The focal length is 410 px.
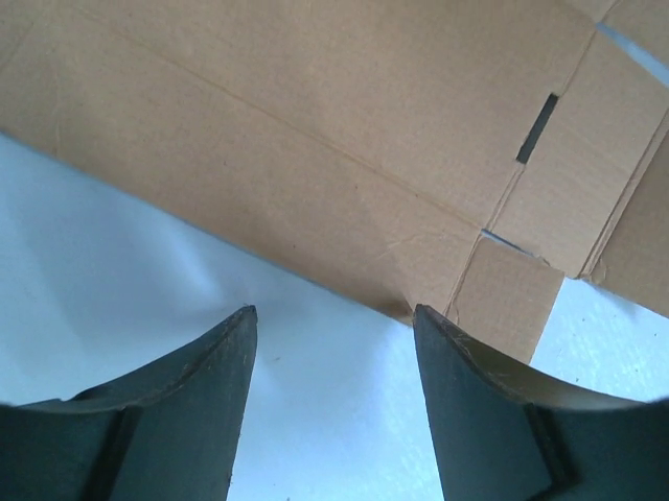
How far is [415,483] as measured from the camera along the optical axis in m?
0.165

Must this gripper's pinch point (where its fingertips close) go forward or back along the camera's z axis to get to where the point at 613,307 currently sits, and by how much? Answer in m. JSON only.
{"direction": "forward", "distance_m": 0.025}

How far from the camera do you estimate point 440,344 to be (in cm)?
11.0

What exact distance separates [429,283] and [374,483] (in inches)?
3.27

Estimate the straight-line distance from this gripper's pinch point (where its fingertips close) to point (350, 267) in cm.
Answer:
1.7

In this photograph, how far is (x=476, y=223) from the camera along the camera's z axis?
15.7 cm

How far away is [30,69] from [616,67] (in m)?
0.215

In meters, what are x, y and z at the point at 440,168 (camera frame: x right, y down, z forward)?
(0.038, -0.036, 0.152)

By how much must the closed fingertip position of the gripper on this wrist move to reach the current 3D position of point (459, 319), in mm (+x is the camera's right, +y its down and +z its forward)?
(49, 5, 10)

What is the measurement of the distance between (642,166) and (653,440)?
171 mm

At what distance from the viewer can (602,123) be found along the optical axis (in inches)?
6.43

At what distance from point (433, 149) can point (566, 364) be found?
0.109 m

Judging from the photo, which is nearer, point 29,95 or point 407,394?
point 29,95

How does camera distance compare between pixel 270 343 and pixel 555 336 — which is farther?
pixel 555 336

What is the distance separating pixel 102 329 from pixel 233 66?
101mm

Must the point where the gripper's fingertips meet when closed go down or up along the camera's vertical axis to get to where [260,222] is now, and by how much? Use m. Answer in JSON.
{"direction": "up", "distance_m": 0.032}

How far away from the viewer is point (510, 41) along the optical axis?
0.153 metres

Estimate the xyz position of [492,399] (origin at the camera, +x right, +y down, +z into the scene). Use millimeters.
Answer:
(28, 25, 73)

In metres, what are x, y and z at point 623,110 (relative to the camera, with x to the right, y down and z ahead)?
(0.118, -0.064, 0.164)

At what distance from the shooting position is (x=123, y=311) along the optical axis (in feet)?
0.451

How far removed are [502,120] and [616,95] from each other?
0.175 feet

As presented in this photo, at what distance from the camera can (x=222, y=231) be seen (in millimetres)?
140

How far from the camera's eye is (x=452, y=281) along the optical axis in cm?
15.7

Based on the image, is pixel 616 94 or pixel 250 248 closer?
pixel 250 248

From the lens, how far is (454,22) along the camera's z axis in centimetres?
14.9
